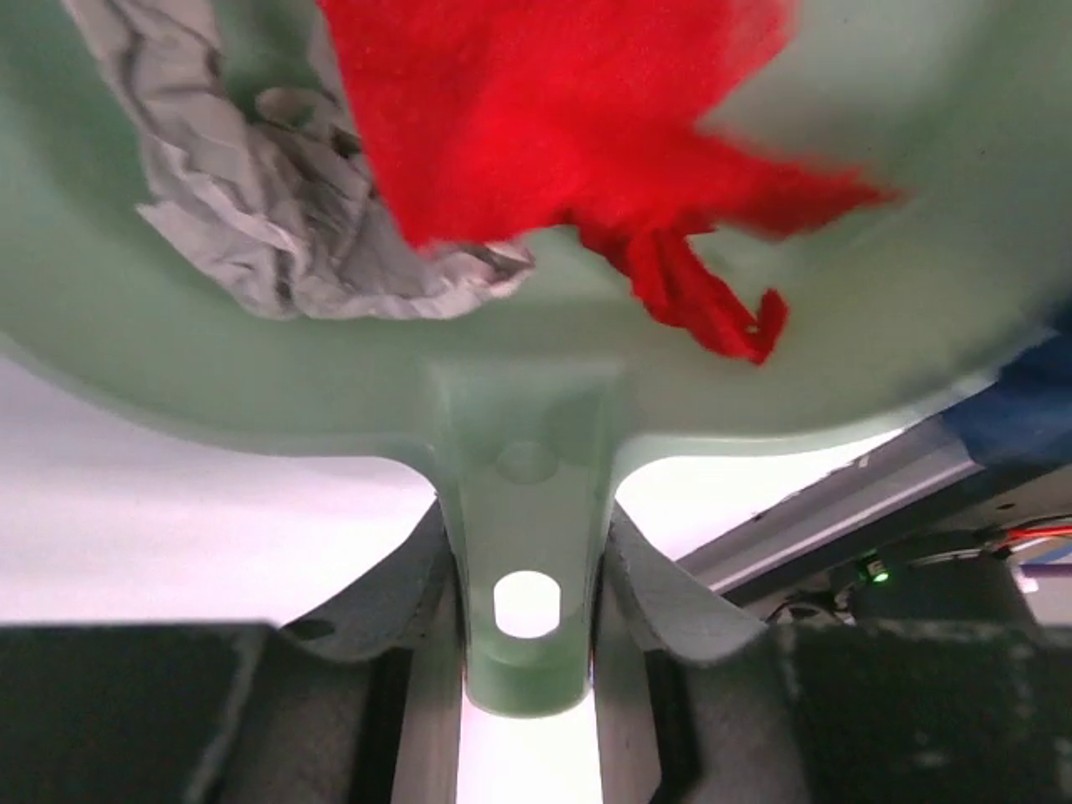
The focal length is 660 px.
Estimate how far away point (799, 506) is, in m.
0.247
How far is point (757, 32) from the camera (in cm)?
8.0
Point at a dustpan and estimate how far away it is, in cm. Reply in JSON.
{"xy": [526, 402], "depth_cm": 10.0}
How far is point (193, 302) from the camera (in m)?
0.100
